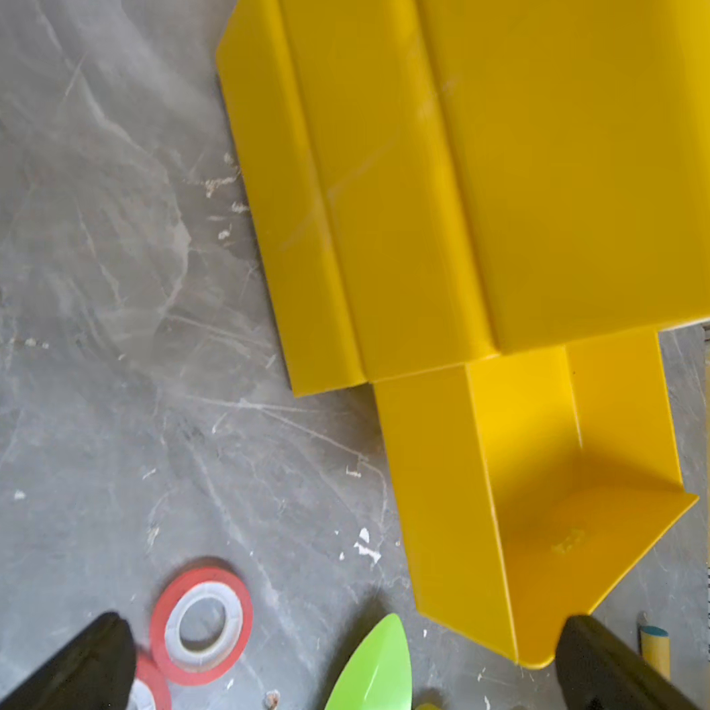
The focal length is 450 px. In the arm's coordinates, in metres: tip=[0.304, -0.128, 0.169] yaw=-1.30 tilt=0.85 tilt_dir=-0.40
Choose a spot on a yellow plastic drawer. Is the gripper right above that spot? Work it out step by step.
Yellow plastic drawer: pixel (530, 443)
Going straight down, the gripper lands at: (152, 537)
Offset right in the image ≈ 0.207 m
Offset up in the image ≈ 0.045 m
Image right, in the arm's axes = (cos(yaw), sin(yaw)) = (cos(-1.30), sin(-1.30)) = (0.267, -0.964)
Image up, in the arm's axes = (-sin(yaw), cos(yaw)) = (0.964, 0.267)
Move = offset right · image right + offset up · image up = 0.207 · (0.267, -0.964) + 0.045 · (0.964, 0.267) = (0.099, -0.188) m
Target = tip + move = (0.304, -0.128) + (0.099, -0.188) = (0.403, -0.316) m
Length of the move = √(0.099² + (-0.188)²) = 0.212 m
Lined up (within 0.02 m)? 0.212 ≥ 0.02, so no
